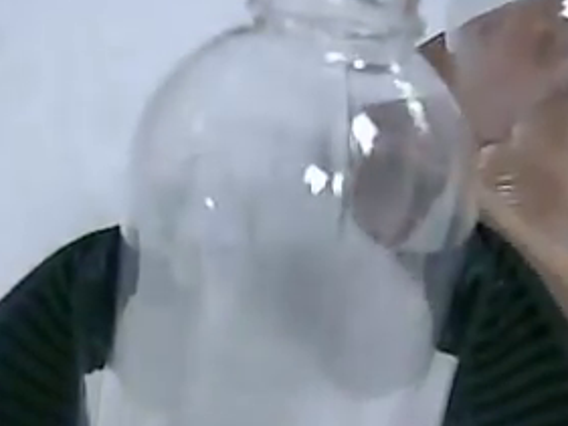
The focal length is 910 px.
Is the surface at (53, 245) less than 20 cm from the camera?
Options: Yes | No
No
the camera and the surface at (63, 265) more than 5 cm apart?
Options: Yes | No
Yes
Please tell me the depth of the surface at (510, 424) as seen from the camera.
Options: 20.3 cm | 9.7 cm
9.7 cm
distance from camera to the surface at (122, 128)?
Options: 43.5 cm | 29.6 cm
29.6 cm
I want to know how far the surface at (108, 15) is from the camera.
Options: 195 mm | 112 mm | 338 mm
338 mm
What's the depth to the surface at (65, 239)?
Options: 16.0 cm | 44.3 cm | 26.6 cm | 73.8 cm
26.6 cm
